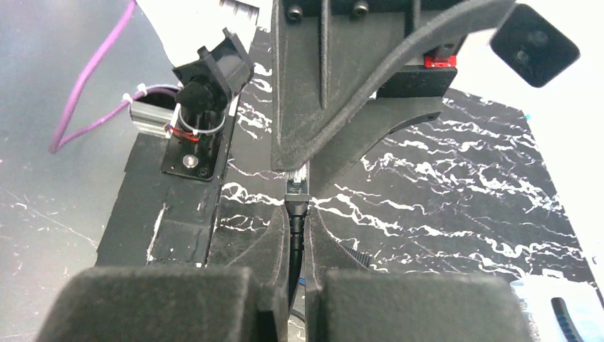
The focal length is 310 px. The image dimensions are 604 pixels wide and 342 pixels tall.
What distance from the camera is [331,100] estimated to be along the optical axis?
0.446ft

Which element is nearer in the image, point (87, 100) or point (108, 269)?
point (108, 269)

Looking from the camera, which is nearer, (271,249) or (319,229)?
(271,249)

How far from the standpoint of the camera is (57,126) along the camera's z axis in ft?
1.32

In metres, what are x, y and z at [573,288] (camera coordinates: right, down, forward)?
(0.429, 0.180, 0.483)

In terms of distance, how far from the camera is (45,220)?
346 mm

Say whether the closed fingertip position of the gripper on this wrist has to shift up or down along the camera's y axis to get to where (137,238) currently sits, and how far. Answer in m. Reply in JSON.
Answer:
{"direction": "down", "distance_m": 0.057}

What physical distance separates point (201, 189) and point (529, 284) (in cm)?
52.0

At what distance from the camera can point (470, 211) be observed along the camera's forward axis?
1.831 ft

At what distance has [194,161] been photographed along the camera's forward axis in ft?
1.41

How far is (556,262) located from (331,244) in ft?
2.21

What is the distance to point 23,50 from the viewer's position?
1.438 feet

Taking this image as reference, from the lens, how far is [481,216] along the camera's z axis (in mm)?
561

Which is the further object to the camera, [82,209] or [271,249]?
[82,209]

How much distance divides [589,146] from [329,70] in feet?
2.55

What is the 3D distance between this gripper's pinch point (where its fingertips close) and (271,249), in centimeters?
5.9

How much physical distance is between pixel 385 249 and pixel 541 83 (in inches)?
13.05

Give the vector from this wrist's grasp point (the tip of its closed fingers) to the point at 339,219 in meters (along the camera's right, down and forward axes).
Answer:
(0.057, 0.050, 0.316)

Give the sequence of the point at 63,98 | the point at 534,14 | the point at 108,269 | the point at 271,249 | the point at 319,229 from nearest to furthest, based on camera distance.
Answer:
the point at 108,269
the point at 271,249
the point at 319,229
the point at 534,14
the point at 63,98

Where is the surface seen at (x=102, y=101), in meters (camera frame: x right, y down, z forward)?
(-0.285, -0.104, 0.437)

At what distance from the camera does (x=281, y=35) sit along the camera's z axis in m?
0.14

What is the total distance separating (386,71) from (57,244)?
1.279 ft

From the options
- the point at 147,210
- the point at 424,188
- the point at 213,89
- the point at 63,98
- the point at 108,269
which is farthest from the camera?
the point at 424,188

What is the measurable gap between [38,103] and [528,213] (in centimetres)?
84.3

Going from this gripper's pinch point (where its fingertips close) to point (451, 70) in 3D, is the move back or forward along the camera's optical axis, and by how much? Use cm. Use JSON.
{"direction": "forward", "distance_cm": 4.7}

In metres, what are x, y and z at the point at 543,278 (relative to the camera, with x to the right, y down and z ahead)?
(0.380, 0.165, 0.482)

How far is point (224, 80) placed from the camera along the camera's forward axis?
354 millimetres
